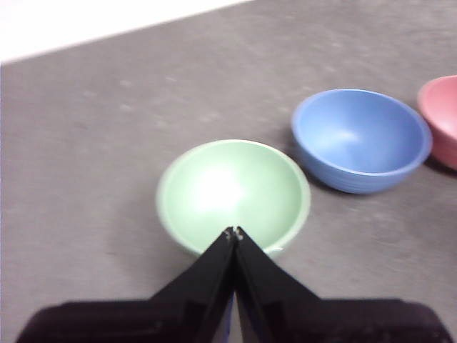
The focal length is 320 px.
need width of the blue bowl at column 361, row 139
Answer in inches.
~5.9 inches
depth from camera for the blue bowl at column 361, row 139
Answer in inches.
~17.4 inches
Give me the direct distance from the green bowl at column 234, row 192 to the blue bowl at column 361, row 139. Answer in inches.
~7.5 inches
